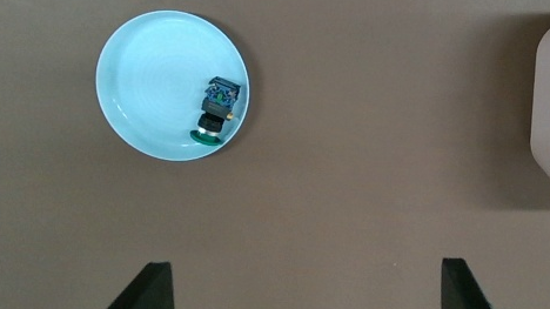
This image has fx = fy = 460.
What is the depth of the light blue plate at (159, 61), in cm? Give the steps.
Physical size ~ 18.3 cm
Edge pixels: (96, 85), (248, 85)
Apparent size = 248 - 96 = 152 px
Distance = focal length * physical size / apparent size = 460 * 18.3 / 152 = 55.4 cm
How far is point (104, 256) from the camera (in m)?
0.614
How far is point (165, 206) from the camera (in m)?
0.598
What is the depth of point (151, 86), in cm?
56.2
